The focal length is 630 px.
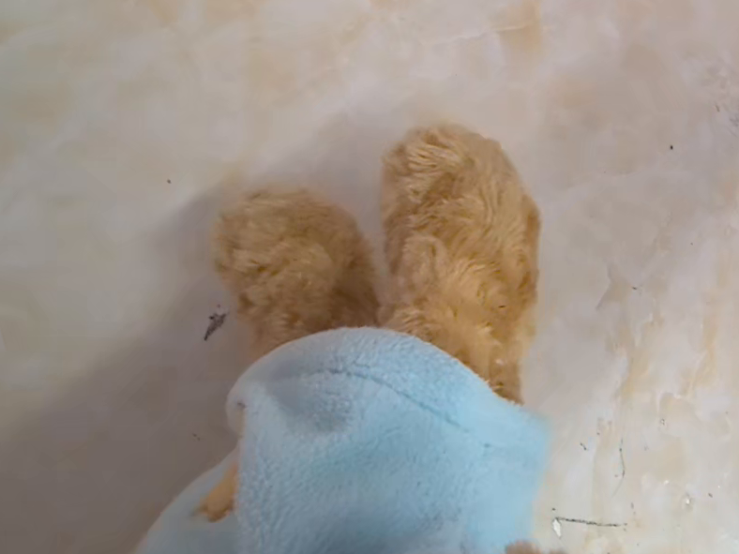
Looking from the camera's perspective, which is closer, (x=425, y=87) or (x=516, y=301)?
(x=516, y=301)

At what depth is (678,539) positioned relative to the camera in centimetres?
26.7

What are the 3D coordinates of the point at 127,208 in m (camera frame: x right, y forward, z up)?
(-0.110, 0.351, 0.032)

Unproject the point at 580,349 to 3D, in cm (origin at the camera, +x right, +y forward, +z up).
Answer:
(10.7, 30.6, -3.4)

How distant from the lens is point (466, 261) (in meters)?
0.20

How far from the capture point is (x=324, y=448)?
155 mm

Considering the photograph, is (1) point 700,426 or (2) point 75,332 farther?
(2) point 75,332

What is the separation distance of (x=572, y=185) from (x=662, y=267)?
0.222 feet

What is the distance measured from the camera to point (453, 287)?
0.20 m

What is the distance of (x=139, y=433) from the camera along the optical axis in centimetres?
30.6

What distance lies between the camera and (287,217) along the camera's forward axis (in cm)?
28.2

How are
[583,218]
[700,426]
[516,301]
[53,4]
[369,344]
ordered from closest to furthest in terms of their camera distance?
1. [369,344]
2. [516,301]
3. [700,426]
4. [583,218]
5. [53,4]

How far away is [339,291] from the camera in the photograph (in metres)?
0.27

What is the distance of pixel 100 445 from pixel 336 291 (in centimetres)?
11.9

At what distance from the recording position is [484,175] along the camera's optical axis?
0.732 feet

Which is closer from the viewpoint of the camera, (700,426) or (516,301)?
(516,301)

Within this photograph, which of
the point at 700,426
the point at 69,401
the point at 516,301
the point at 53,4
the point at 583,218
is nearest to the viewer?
the point at 516,301

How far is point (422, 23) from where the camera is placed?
0.40m

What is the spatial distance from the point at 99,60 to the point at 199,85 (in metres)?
0.05

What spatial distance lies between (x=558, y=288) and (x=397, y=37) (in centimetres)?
17.9

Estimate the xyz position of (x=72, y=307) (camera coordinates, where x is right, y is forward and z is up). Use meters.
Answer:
(-0.125, 0.331, -0.012)

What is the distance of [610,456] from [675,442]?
0.04 meters

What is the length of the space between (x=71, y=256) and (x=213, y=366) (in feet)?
0.28
